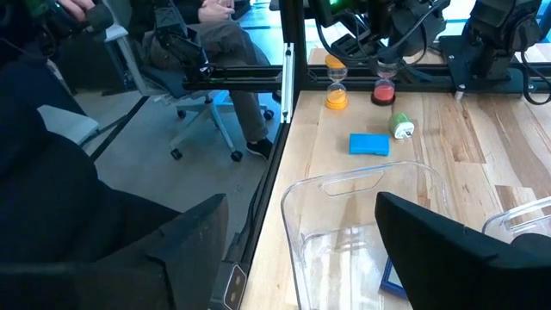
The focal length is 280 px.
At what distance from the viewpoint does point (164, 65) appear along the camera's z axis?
53.35 inches

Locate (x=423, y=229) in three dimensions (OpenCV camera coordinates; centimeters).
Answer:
(4.0, 2.0, 7.7)

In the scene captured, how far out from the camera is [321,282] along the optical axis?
335 mm

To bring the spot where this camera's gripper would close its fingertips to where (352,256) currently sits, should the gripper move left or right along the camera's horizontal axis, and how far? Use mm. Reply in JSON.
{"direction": "right", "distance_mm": 80}

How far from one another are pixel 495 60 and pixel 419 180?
0.921ft

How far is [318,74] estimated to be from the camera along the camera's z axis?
62.3 centimetres

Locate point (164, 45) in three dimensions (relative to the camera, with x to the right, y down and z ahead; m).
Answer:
(-0.255, -0.242, 0.607)

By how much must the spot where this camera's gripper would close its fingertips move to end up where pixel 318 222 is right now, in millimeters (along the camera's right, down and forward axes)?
(43, 75, 281)

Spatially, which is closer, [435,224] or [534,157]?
[435,224]

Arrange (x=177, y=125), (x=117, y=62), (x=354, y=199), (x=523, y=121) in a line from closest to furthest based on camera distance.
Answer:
(x=354, y=199) → (x=523, y=121) → (x=177, y=125) → (x=117, y=62)

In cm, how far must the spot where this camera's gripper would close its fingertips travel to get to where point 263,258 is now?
28.4

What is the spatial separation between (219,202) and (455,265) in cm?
6.9

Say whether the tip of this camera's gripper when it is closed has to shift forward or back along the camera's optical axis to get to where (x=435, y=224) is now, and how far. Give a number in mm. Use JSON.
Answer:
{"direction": "back", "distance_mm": 32}

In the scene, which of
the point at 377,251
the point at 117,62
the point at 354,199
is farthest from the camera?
the point at 117,62

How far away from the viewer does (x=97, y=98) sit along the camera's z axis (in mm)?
2430

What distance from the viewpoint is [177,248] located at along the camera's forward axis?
0.064m

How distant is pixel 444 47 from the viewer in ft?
1.991

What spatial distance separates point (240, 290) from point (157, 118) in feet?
6.603

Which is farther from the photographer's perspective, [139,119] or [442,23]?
[139,119]

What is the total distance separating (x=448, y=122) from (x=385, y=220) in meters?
0.475

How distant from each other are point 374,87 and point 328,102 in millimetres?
93

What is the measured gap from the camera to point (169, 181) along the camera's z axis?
1631 mm

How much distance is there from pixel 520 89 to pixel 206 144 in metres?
1.595

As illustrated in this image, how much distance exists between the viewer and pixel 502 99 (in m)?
0.509

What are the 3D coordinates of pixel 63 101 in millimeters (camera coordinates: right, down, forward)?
(-1575, -395, 1998)

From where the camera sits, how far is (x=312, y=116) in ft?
1.801

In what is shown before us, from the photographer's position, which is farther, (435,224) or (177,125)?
(177,125)
